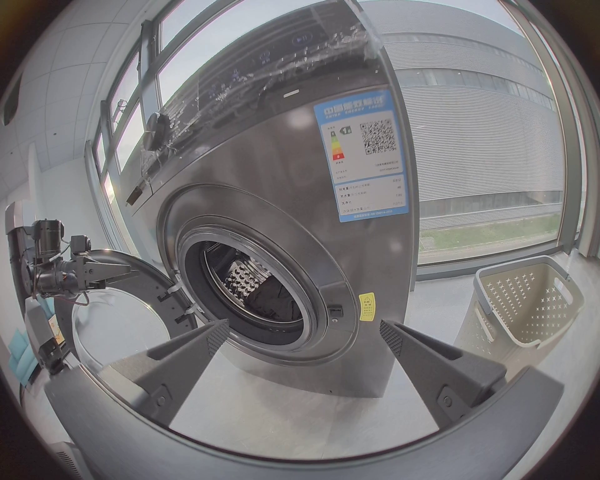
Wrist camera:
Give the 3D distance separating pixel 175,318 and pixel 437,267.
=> 114.8 centimetres
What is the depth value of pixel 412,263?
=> 15.5 centimetres
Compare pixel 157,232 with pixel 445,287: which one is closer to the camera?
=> Pixel 157,232
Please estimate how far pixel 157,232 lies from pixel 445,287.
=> 115.3 centimetres
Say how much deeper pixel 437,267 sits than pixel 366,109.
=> 61.9 centimetres
